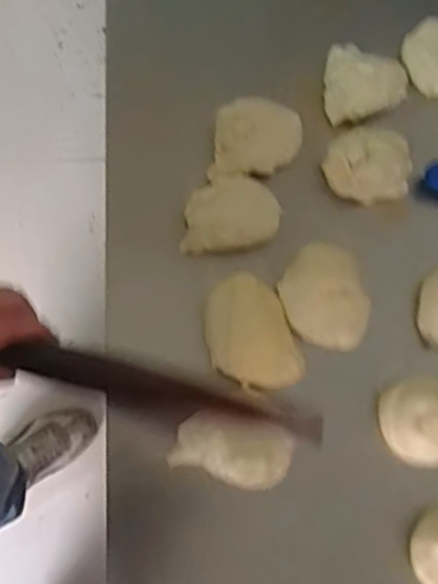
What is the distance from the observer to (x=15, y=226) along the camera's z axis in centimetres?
169.6

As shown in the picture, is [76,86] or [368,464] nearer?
[368,464]

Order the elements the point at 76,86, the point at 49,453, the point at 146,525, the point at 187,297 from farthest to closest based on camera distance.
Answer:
the point at 76,86, the point at 49,453, the point at 146,525, the point at 187,297

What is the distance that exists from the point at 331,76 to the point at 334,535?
52.9cm

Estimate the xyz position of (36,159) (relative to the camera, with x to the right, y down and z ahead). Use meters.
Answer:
(-0.453, -0.328, 1.649)

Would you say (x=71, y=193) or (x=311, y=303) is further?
(x=71, y=193)

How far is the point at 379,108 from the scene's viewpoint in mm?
675

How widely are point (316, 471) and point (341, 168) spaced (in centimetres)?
41.8

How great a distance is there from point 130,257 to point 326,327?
300 mm

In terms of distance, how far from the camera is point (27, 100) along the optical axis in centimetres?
166.4

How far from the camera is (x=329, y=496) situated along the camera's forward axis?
2.875ft

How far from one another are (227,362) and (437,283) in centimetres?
20.1

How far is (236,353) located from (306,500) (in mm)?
361

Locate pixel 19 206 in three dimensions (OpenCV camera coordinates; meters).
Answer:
(-0.502, -0.214, 1.683)

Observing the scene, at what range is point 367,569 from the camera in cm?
82.1

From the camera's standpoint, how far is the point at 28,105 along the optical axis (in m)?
1.662

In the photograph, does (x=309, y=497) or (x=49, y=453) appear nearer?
(x=309, y=497)

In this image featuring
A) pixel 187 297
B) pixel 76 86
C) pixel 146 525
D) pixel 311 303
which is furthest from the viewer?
pixel 76 86

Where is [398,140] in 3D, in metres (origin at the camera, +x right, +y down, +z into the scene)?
(0.173, -0.147, 0.659)

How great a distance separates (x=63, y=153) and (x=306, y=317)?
1.170 meters

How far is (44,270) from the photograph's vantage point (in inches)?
68.18

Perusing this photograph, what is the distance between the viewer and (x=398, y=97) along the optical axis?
2.218 feet

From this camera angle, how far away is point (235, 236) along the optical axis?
24.31 inches
